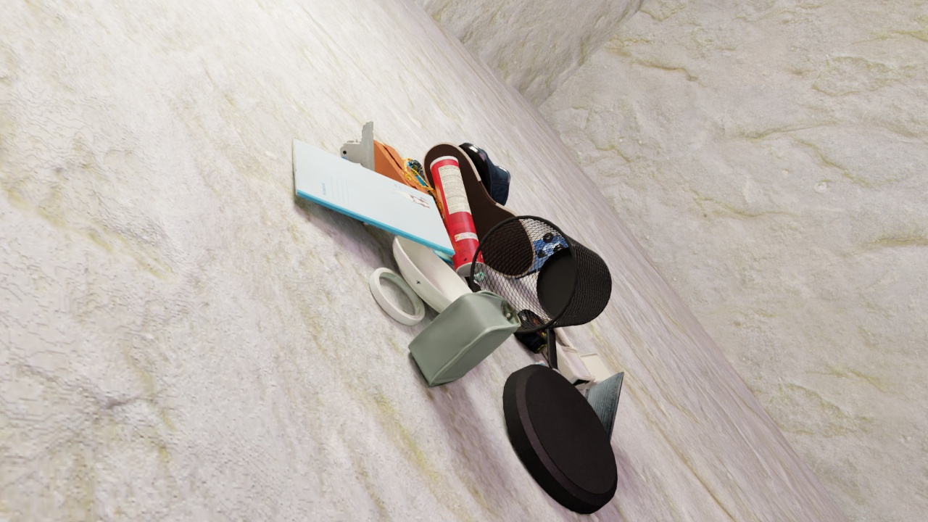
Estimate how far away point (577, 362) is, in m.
1.245
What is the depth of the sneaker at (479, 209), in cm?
127.2
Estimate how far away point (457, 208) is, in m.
1.129
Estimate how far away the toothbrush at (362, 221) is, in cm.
105.3
